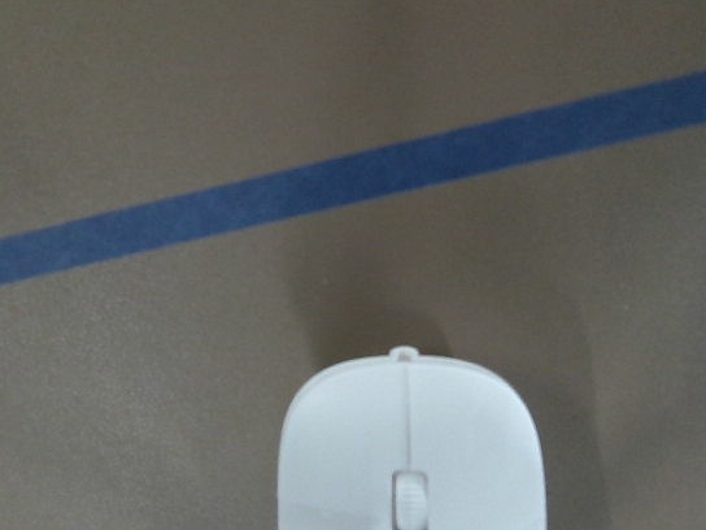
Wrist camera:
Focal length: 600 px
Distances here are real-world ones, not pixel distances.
Going straight from pixel (435,205) to pixel (357,448) covers 2 inches.
Of pixel (357,448) and pixel (681,454), the shallower in depth is pixel (357,448).
From the lens, pixel (361,75) is about 5 inches away.
The estimated depth of pixel (611,270) from the camera is 5 inches.
Taking depth into account, pixel (361,75) and pixel (611,270) are 3 inches apart.
From where the picture was taken, pixel (365,176) is about 5 inches away.
